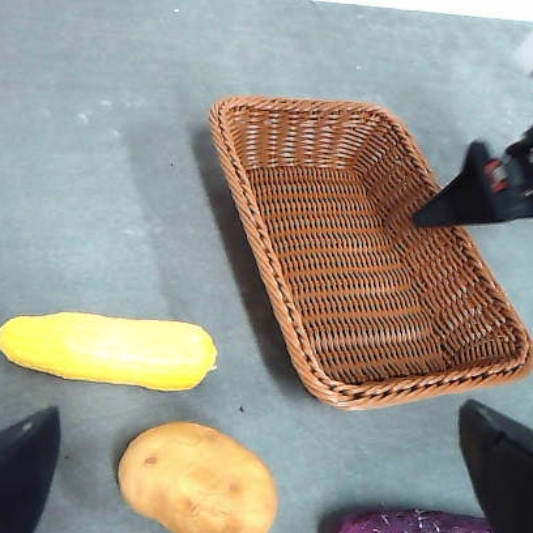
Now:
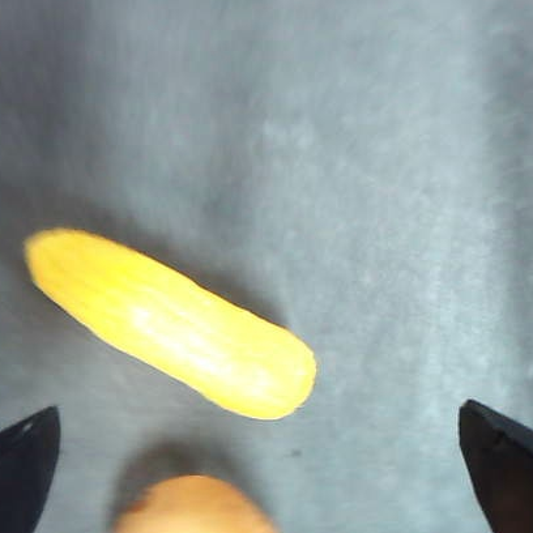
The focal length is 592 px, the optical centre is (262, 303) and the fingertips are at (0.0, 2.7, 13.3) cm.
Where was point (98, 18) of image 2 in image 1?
out of view
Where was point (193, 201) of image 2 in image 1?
[95, 288]
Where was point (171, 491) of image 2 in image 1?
[141, 436]
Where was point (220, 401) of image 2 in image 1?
[159, 387]
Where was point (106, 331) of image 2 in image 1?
[59, 363]
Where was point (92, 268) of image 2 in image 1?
[35, 329]
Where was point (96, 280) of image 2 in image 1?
[39, 334]
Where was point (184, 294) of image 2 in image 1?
[100, 323]
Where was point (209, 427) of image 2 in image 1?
[167, 412]
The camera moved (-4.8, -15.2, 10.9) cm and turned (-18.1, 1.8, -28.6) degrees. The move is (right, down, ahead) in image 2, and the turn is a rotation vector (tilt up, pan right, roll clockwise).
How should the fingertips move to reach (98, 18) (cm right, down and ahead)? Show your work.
In image 1: out of view, so can't triangulate
Depth ≈ 28.6 cm
Right of the camera ≈ -7.8 cm
Down from the camera ≈ -13.6 cm
Offset = (right, down, depth) - fingertips = (-7.8, -13.6, 28.6) - (0.0, 2.7, 13.3) = (-7.8, -16.3, 15.3) cm
Would closing now pinch that exact spot? no
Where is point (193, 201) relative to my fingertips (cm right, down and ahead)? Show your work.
In image 1: (95, 288)
Lens distortion: small
Corrected for the turn = (95, 288) rotated by (18.1, -1.8, 28.6) degrees = (140, 6)
Parallax in y = 6 - 201 = -195 px
Pixels from centre = 6 - 303 = -297 px
Depth = (focal length × move down - pixels from centre × move ahead) / parallax = (592 × (-15.2) - (-297) × 10.9) / (-195) = (-8998.4 - (-3237.3)) / (-195) = -5761.1 / (-195) = 29.5 cm
Right of the camera = (x - centre x) × depth / focal length = (193 - 262) × 29.5 / 592 = -3.4 cm
Down from the camera = (y - centre y) × depth / focal length = (201 - 303) × 29.5 / 592 = -5.1 cm
Offset = (right, down, depth) - fingertips = (-3.4, -5.1, 29.5) - (0.0, 2.7, 13.3) = (-3.4, -7.8, 16.2) cm
Would closing now pinch that exact spot? no
